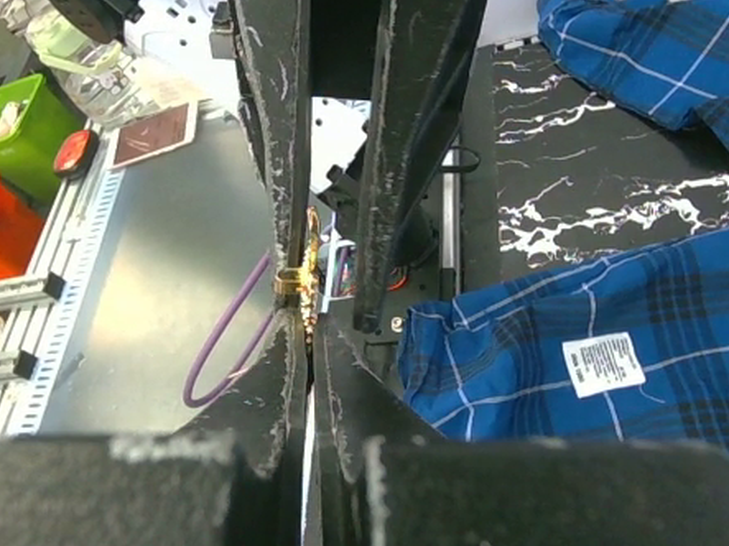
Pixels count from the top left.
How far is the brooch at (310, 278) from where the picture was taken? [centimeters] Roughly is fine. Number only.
14

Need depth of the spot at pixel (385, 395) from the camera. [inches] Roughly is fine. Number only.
4

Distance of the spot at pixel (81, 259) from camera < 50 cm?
no

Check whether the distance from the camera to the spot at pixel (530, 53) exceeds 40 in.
no

